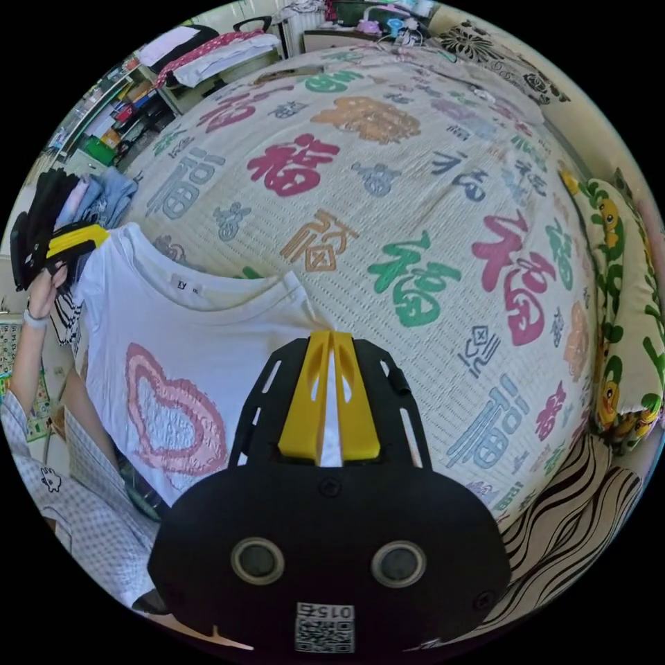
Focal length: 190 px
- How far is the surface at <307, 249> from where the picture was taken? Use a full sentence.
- The distance between the camera and the surface at <307, 249> comes out to 19.2 centimeters.
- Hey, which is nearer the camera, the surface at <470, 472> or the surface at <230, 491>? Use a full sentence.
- Weighing the surface at <470, 472> against the surface at <230, 491> for camera distance, the nearer is the surface at <230, 491>.
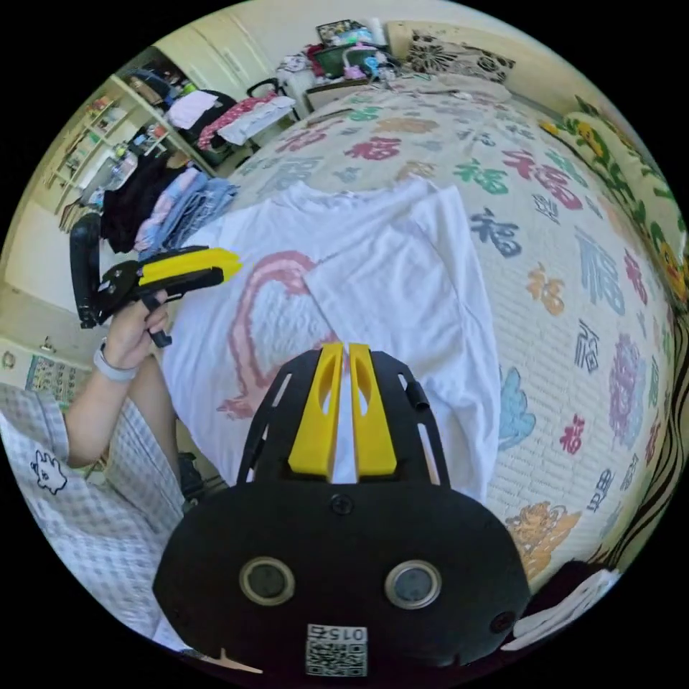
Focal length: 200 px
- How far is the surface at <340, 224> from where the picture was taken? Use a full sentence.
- The distance between the camera and the surface at <340, 224> comes out to 24.4 centimeters.
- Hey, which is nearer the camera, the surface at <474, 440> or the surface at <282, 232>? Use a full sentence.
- Weighing the surface at <474, 440> against the surface at <282, 232> for camera distance, the nearer is the surface at <474, 440>.
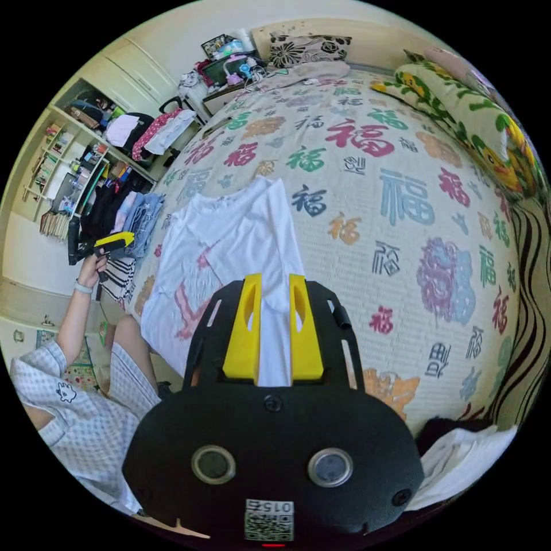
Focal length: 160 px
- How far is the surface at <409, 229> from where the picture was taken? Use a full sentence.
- The distance between the camera and the surface at <409, 229> comes out to 22.3 centimeters.
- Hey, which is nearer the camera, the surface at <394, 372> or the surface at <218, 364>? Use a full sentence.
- Weighing the surface at <394, 372> against the surface at <218, 364> for camera distance, the nearer is the surface at <218, 364>.
